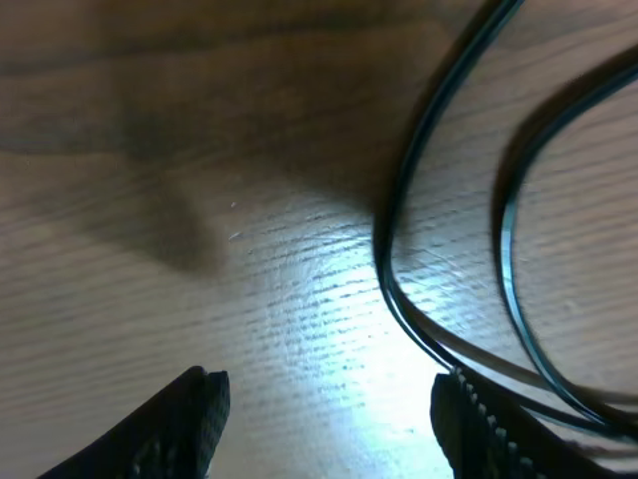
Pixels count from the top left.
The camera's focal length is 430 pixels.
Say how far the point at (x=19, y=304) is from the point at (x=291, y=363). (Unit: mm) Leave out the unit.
78
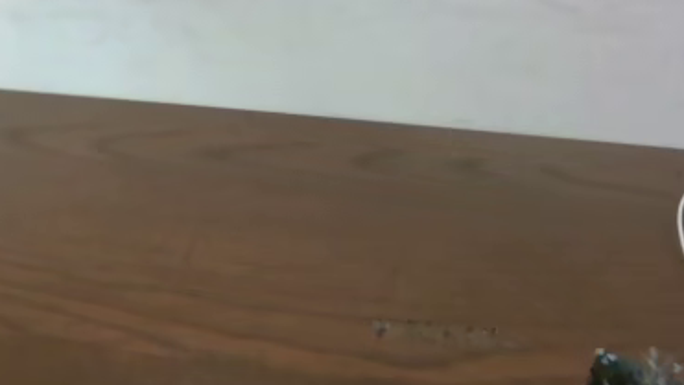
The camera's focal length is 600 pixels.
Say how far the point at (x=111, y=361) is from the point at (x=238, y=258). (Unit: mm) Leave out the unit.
117
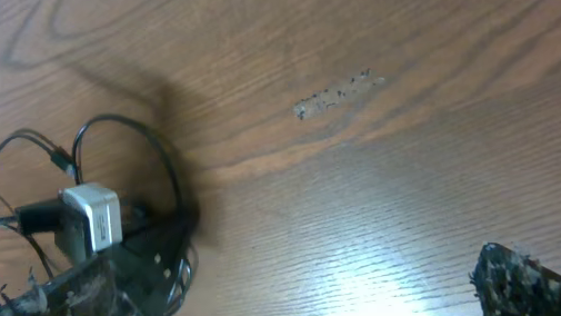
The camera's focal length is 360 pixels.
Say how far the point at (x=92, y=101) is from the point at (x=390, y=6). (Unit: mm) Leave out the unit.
334
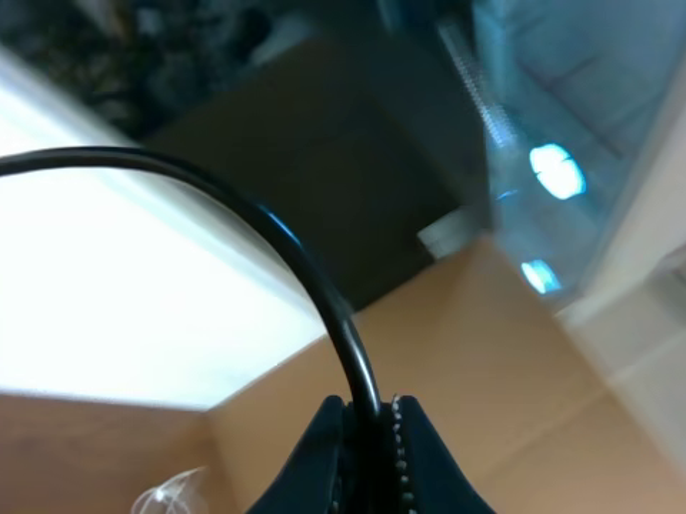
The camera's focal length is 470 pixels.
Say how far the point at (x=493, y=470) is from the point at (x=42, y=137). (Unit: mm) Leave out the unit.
882
